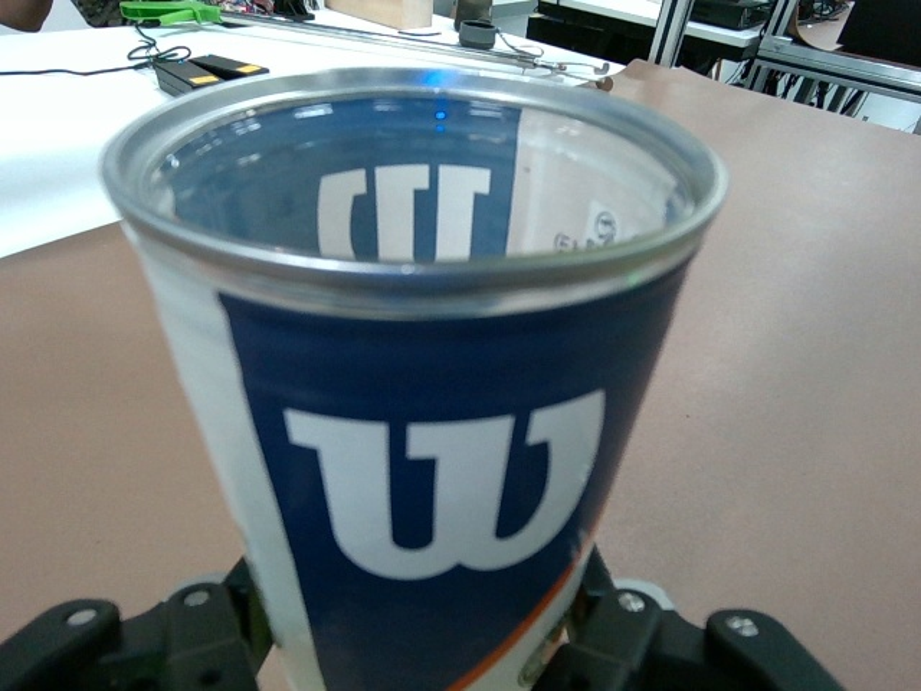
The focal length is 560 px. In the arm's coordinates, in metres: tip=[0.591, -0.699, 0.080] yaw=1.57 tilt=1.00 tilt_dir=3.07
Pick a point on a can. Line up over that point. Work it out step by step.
Can: pixel (413, 272)
Going straight down, the gripper lands at: (418, 679)
Offset right in the picture ≈ -0.007 m
Offset up in the picture ≈ -0.043 m (measured parallel to the ground, though from here the point appears above the landing spot)
Picture right, in the arm's axes = (cos(yaw), sin(yaw)) = (cos(1.57), sin(1.57)) = (0.001, 1.000)
Picture up, in the arm's axes = (-sin(yaw), cos(yaw)) = (-1.000, 0.001)
Move = offset right × picture right + offset up × picture up = -0.007 × (0.001, 1.000) + (-0.043) × (-1.000, 0.001) = (0.043, -0.007) m
Goal = tip + move = (0.591, -0.699) + (0.043, -0.007) = (0.634, -0.706) m
Distance to move = √(0.043² + (-0.007)²) = 0.044 m
Lined up before moving (within 0.02 m)? 0.044 ≥ 0.02, so no
